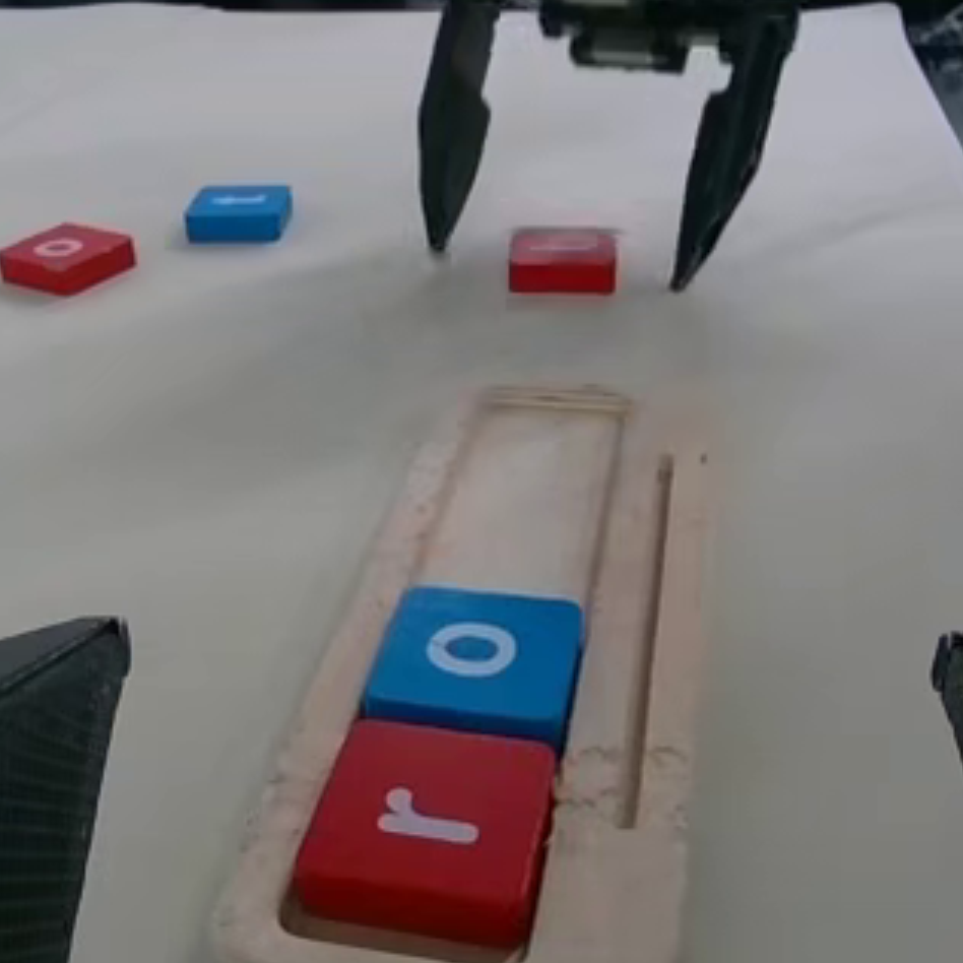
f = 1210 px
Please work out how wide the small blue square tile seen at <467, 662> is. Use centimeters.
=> The small blue square tile seen at <467, 662> measures 2.9 cm across.
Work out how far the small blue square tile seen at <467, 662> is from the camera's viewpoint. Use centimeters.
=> The small blue square tile seen at <467, 662> appears at a camera distance of 17.8 cm.
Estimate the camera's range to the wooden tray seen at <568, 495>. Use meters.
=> The z-distance from the camera to the wooden tray seen at <568, 495> is 0.230 m.
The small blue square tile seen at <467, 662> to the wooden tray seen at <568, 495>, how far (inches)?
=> As the crow flies, the small blue square tile seen at <467, 662> to the wooden tray seen at <568, 495> is 2.5 in.
